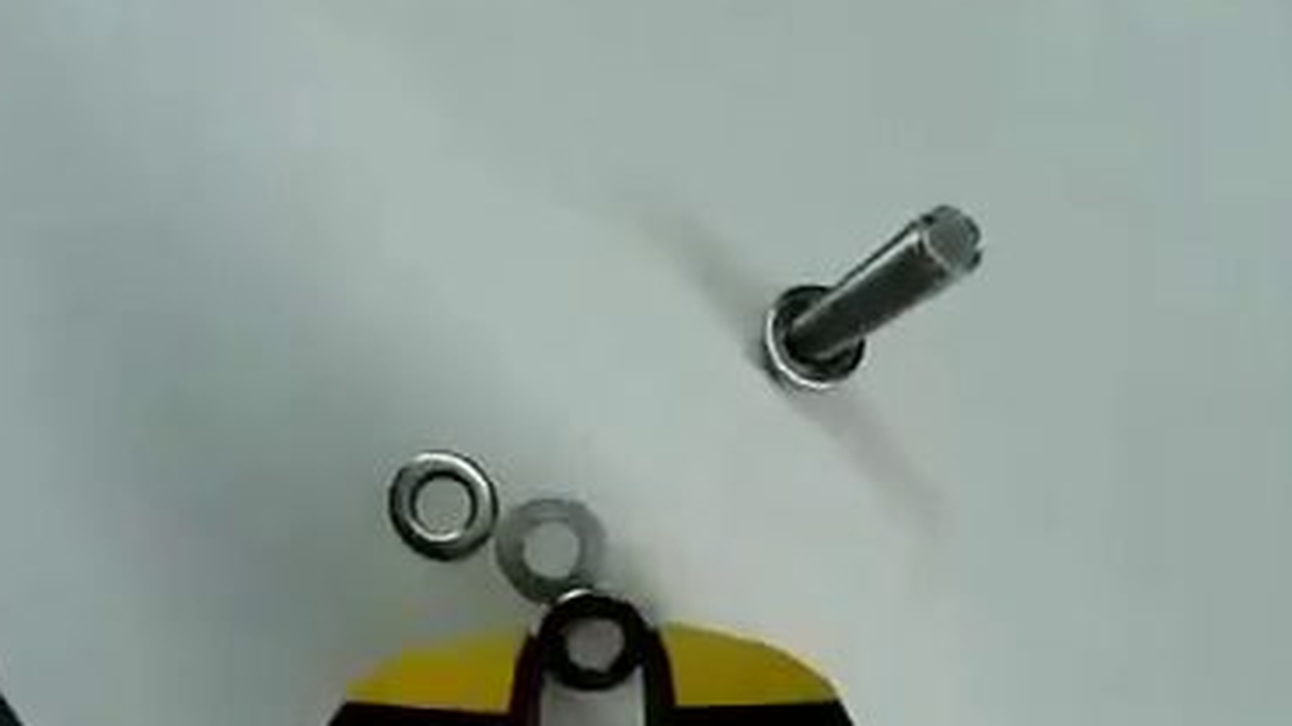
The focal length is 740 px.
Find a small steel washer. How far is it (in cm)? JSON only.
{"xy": [431, 469], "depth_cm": 13.1}
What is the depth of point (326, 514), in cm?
12.9
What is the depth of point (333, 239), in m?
0.143
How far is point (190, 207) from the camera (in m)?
0.145
